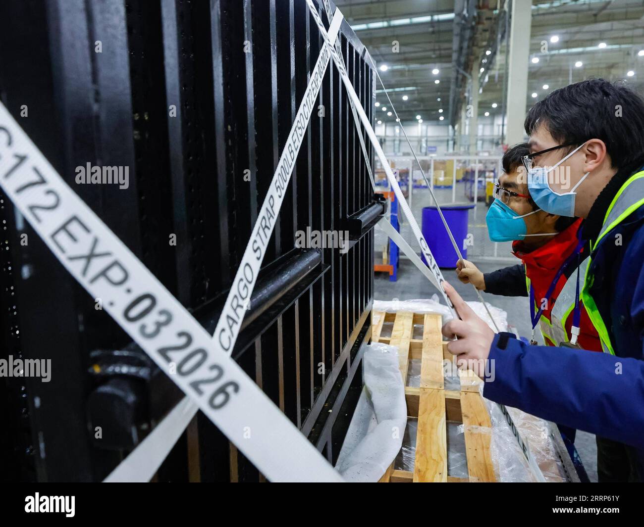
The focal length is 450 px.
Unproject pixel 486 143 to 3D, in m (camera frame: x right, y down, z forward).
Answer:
(13.93, -10.14, 38.31)

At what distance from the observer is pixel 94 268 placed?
725 millimetres

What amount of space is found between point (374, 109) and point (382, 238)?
534 centimetres

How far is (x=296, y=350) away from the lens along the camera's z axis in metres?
1.86

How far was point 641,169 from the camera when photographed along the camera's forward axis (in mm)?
1673

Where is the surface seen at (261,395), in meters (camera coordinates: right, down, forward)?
(-0.11, 0.24, 0.82)

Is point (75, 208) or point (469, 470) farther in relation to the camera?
point (469, 470)

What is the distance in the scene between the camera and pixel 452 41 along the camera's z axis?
16.7m

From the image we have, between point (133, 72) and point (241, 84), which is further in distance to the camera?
point (241, 84)

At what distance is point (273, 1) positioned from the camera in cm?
155

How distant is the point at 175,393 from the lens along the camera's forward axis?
0.88 metres

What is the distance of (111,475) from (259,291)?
64cm

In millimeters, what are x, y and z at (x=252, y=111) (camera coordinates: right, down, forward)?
(-212, -469, 1393)

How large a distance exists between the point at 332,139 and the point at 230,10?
1.05m

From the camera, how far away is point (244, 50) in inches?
52.1

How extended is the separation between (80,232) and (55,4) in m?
0.35

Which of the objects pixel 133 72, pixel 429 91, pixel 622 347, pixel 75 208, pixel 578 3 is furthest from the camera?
pixel 429 91

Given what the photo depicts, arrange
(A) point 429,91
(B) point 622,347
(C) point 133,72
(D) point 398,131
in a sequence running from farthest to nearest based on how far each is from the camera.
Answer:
(D) point 398,131 > (A) point 429,91 > (B) point 622,347 > (C) point 133,72

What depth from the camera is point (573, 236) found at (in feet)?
8.25

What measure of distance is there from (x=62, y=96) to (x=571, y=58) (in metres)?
24.8

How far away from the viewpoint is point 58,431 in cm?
82

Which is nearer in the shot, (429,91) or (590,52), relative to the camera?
(590,52)

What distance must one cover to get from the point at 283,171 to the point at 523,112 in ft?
35.9
